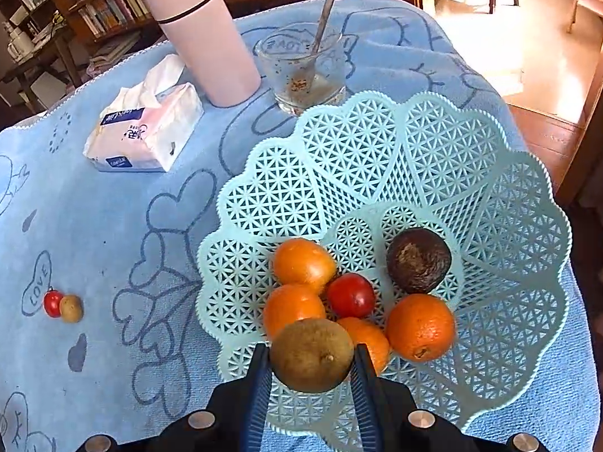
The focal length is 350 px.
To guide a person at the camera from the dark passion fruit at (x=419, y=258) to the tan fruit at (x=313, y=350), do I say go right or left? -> Left
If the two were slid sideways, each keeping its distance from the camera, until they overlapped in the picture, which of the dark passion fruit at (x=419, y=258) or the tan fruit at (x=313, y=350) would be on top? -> The tan fruit
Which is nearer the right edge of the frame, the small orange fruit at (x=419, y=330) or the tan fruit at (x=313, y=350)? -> The small orange fruit
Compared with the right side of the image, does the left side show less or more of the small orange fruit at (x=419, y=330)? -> Less
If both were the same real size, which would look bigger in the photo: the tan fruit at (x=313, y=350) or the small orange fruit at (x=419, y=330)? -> The tan fruit
